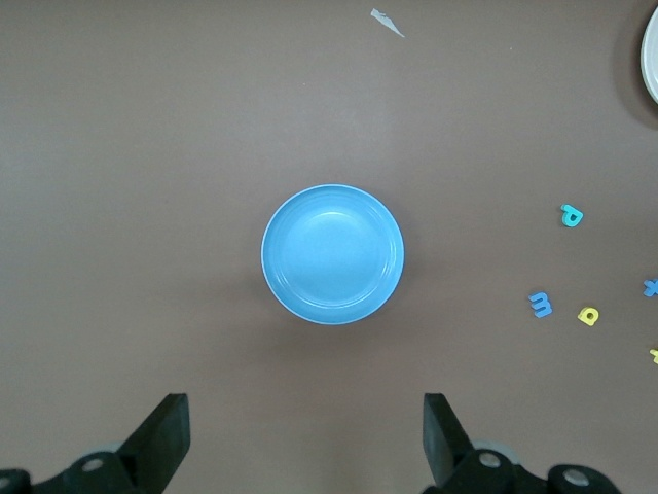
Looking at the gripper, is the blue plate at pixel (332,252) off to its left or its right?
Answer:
From what I can see, right.
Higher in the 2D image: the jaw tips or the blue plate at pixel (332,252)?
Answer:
The blue plate at pixel (332,252) is higher in the 2D image.
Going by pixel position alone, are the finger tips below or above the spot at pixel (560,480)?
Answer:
The finger tips appear above the spot at pixel (560,480) in the photo.
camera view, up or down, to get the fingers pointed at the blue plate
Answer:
Up in the wrist-cam view.
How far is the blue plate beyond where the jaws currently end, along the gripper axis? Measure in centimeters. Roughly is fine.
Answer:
Roughly 41 centimetres ahead of the tips.
